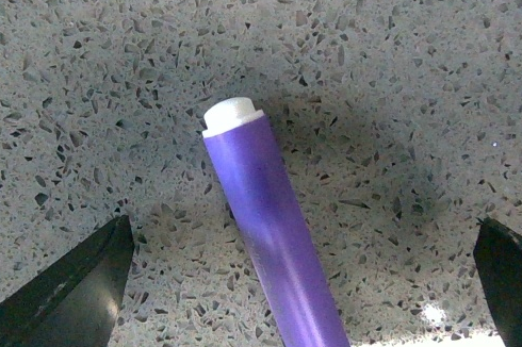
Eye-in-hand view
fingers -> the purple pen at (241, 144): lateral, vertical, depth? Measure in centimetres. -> 1.3 left, 2.3 up, 0.4 forward
